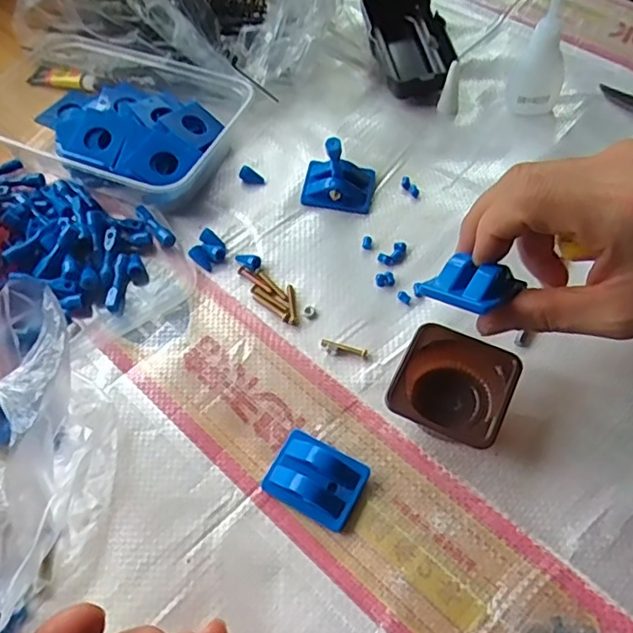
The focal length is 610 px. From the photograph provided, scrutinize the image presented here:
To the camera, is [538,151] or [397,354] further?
[538,151]

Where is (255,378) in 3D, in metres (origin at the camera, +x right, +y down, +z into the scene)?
(-0.033, 0.034, 0.329)

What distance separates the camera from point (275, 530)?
0.29 meters

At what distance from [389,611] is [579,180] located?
0.20m

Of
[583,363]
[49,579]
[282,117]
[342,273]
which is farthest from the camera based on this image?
[282,117]

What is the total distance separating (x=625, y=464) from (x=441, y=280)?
4.94 inches

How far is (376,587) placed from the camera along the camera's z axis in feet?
0.89

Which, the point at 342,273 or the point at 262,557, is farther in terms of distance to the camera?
the point at 342,273

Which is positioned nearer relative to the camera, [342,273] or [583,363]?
[583,363]

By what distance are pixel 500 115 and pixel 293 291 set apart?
8.09 inches

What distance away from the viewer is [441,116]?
0.43m

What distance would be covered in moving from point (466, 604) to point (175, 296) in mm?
225

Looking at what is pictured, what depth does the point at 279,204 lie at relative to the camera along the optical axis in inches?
15.55

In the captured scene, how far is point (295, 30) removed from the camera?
17.66 inches

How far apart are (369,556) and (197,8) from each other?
1.204 ft

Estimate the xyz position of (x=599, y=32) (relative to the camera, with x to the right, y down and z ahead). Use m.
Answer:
(0.228, -0.228, 0.488)

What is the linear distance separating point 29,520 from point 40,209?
0.22m

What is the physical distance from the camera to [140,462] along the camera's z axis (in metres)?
0.31

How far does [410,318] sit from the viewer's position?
343 mm

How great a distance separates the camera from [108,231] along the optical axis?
370 millimetres

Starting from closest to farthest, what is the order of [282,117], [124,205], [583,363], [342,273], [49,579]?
[49,579] → [583,363] → [342,273] → [124,205] → [282,117]

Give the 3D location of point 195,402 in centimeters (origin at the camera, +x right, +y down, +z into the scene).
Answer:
(-6.5, 4.6, 32.5)

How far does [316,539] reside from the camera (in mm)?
284
